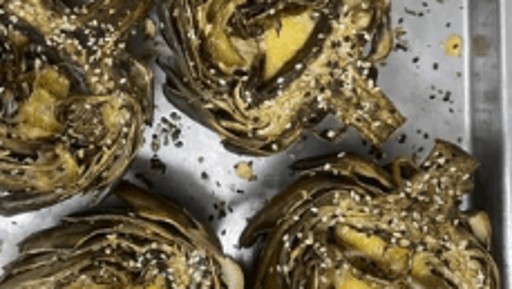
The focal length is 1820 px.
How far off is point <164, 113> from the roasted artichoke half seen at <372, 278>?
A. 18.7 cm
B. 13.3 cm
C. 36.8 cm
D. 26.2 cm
B. 13.3 cm
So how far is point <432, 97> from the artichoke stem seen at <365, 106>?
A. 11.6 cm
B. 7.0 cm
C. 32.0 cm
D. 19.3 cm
B. 7.0 cm
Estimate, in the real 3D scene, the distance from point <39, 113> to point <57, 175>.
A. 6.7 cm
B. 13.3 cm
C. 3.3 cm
C. 3.3 cm
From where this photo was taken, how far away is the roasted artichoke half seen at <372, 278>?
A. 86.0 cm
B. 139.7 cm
A. 86.0 cm
